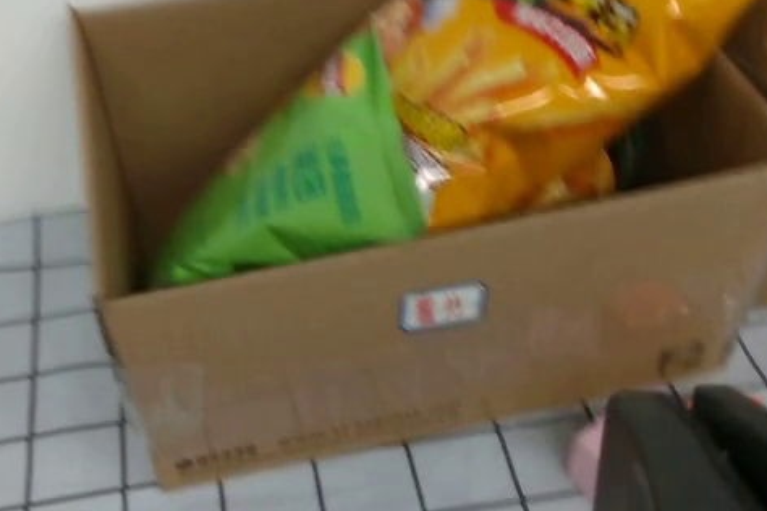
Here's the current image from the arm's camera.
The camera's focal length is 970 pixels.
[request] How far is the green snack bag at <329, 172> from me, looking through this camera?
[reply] ~42.7 centimeters
